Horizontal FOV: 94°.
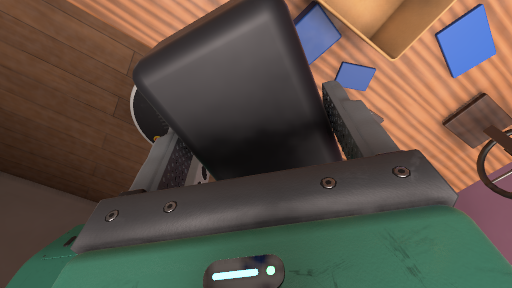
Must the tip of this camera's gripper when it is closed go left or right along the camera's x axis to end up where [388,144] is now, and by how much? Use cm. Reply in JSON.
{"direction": "right", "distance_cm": 5.3}

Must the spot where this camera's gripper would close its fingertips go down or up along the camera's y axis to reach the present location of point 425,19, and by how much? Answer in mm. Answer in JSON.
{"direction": "up", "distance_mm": 199}

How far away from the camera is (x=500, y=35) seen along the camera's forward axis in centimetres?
55.8

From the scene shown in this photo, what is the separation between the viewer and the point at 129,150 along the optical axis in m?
1.698

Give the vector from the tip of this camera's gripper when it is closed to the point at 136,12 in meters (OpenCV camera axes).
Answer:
(-0.263, -0.264, 0.362)

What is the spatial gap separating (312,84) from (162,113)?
0.075 metres

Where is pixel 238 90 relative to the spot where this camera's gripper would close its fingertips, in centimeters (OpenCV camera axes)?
(-0.9, -0.1, -5.2)

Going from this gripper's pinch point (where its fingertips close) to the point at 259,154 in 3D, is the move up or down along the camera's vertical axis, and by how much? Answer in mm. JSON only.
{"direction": "down", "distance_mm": 30}

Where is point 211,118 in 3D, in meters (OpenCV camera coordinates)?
(-0.022, -0.013, 0.121)

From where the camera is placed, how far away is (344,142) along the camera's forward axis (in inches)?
4.76

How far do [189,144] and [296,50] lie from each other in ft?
0.241

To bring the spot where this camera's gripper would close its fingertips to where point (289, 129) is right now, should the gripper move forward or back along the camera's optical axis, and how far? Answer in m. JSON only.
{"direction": "back", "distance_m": 0.038}

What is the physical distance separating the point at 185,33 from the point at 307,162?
3.61 inches

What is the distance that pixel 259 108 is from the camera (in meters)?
0.117

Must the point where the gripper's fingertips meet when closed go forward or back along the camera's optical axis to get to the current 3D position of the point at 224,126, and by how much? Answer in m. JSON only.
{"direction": "back", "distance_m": 0.039}

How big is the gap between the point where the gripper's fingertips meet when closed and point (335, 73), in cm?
51.7

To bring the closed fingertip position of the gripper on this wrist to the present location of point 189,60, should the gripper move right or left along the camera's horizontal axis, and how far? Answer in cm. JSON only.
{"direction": "left", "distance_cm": 2.9}

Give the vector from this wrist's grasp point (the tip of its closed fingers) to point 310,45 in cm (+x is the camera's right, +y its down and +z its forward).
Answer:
(11.8, -19.1, 35.8)

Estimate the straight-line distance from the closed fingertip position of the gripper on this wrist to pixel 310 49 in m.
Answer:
0.425

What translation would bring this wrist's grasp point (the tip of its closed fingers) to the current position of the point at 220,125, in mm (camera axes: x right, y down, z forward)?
(-19, 14, -40)
